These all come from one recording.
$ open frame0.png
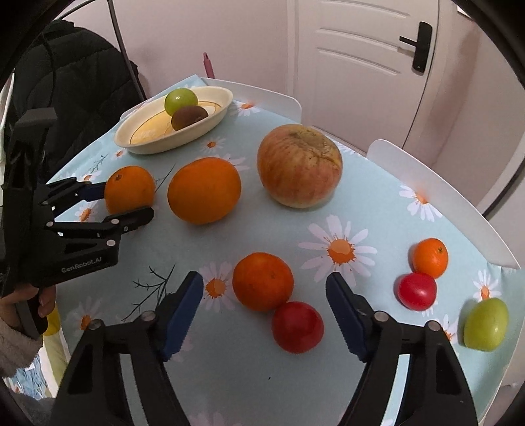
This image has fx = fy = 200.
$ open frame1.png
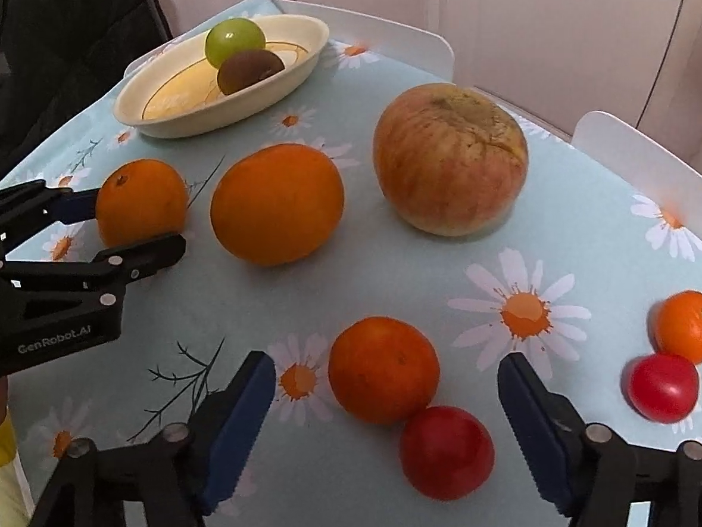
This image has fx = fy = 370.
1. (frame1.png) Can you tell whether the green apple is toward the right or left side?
Left
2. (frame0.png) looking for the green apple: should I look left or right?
Left
